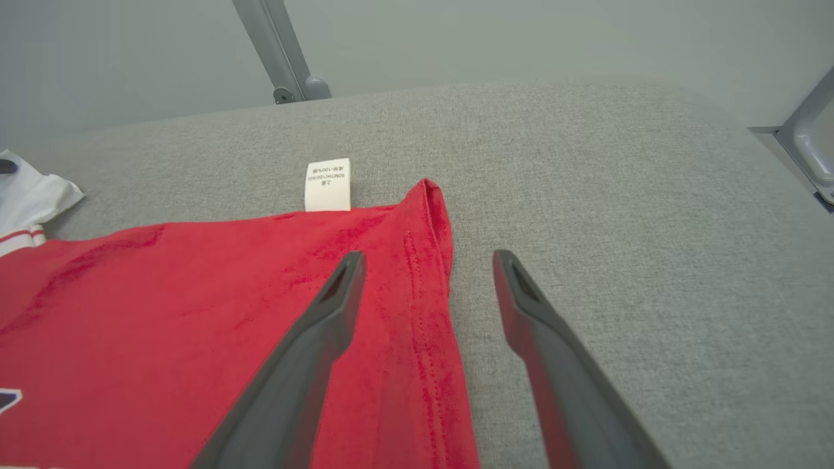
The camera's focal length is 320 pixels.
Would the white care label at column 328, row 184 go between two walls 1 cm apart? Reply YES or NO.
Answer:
NO
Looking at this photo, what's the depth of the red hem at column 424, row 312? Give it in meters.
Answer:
0.139 m
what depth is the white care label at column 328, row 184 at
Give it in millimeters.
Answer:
189 mm
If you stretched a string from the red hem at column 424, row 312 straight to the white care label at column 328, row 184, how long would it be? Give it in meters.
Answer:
0.098 m
